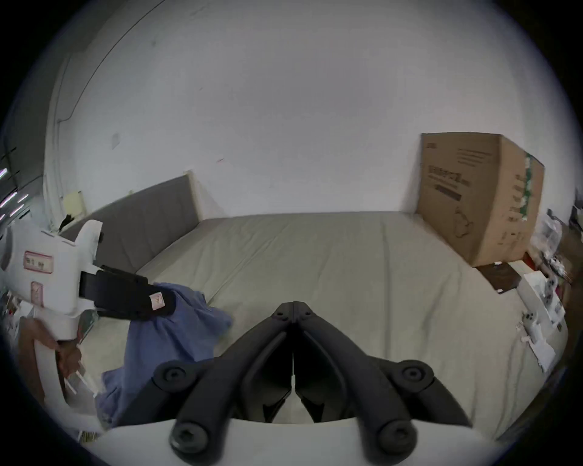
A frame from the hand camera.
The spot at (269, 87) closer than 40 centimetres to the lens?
nope
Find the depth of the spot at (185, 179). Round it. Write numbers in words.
one hundred centimetres
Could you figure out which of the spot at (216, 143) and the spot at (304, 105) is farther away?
the spot at (216, 143)
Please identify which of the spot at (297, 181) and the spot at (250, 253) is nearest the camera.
the spot at (250, 253)
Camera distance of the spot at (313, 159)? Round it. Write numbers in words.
ninety-one centimetres
